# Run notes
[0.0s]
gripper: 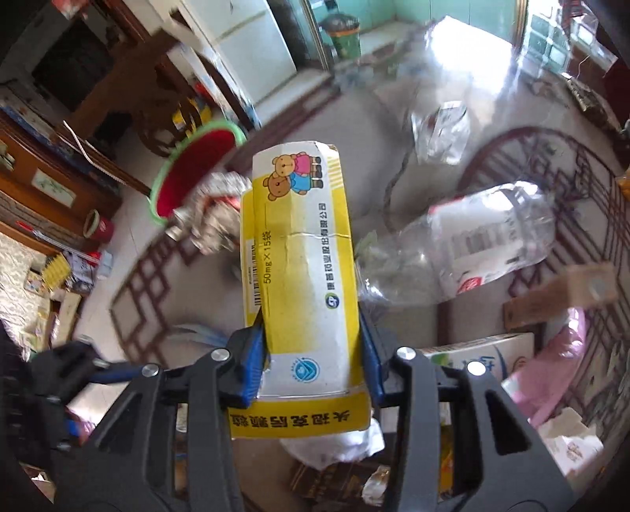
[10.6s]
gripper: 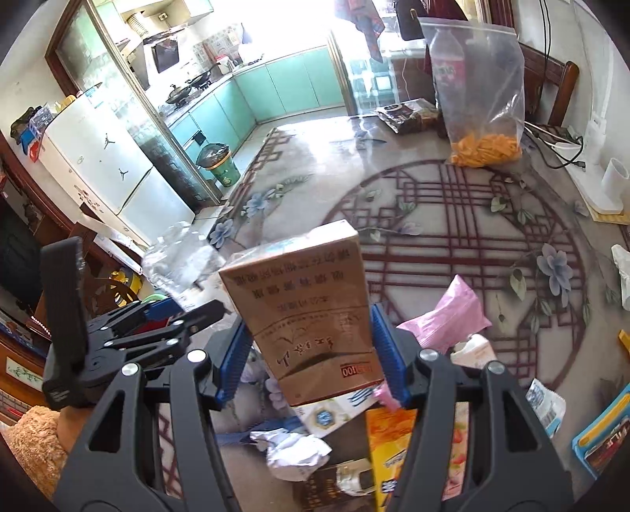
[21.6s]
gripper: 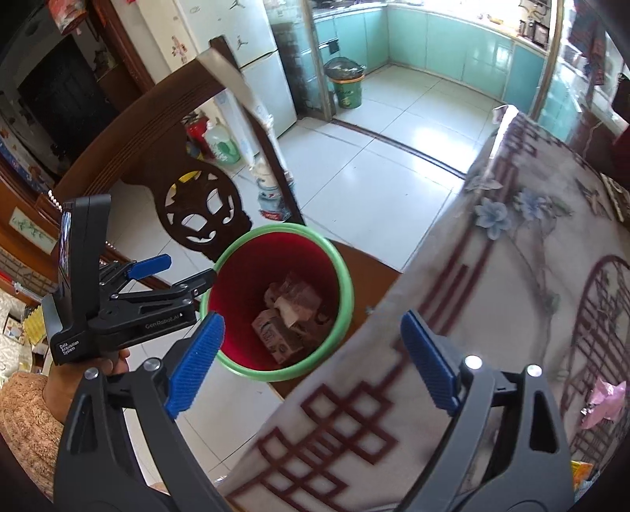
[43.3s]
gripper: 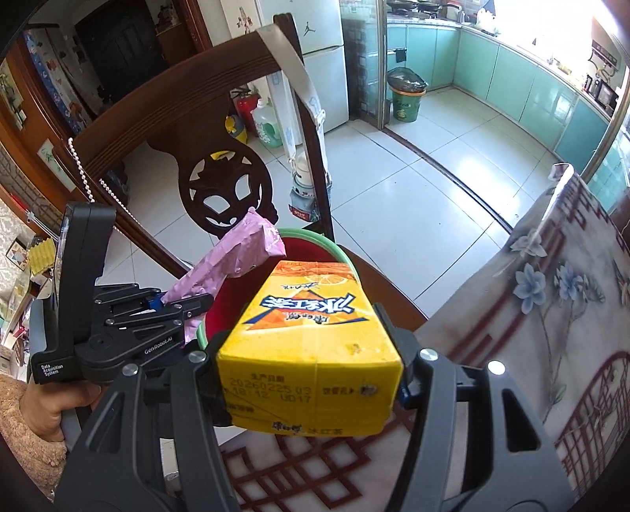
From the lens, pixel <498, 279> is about 21.6 cm away.
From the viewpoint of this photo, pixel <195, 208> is 38.7 cm away.
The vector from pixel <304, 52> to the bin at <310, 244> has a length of 123.8 cm.
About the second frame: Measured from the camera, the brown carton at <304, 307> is 10.3 cm away.
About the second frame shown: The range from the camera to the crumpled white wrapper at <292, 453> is 16.0 cm.
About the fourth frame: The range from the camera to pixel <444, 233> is 106.4 cm.
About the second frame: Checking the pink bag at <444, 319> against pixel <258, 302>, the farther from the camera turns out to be the pink bag at <444, 319>.
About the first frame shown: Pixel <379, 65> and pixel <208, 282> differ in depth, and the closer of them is pixel <208, 282>.
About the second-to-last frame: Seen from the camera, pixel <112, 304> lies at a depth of 12.9 cm.
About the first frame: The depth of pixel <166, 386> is 6.3 cm.
